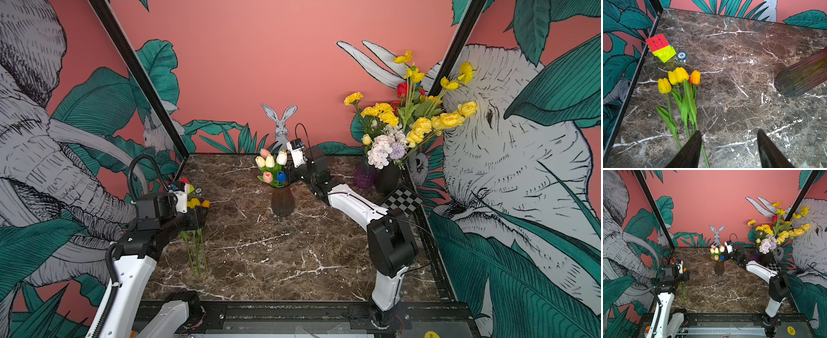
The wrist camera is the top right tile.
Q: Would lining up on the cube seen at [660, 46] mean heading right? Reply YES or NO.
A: NO
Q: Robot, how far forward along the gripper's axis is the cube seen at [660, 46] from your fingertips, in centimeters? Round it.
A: I'd say 25 cm.
